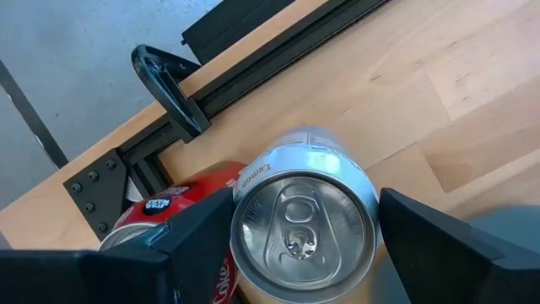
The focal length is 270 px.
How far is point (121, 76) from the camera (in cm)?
114.7
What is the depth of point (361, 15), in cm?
19.1
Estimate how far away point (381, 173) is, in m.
0.216
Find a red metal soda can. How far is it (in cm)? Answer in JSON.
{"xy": [150, 211], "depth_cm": 12.8}
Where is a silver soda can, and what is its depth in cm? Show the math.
Location: (305, 228)
Edges: (251, 163), (356, 285)
Span in pixels = sqrt((356 - 251)^2 + (285 - 163)^2) = 161 px
Actual span: about 6.0 cm
Depth = focal length * actual span / span in pixels = 270 * 6.0 / 161 = 10.1 cm
